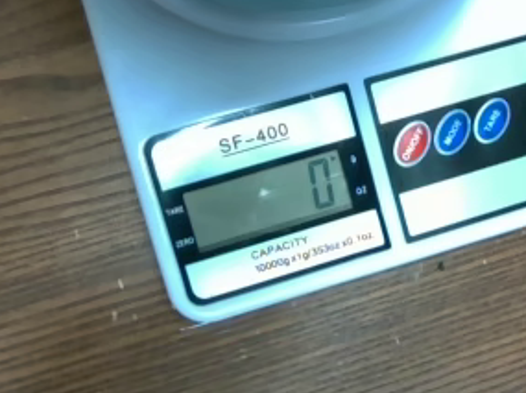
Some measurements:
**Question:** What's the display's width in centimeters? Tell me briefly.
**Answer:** Something like 1.9 cm.

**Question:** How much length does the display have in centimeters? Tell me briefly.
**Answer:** Estimated 5.1 cm.

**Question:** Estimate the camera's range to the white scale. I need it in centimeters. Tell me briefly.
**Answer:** Its depth is about 19.6 cm.

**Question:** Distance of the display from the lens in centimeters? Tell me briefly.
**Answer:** The camera is 19.5 cm from the display.

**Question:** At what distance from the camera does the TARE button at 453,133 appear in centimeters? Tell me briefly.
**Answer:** Close to 20.0 cm.

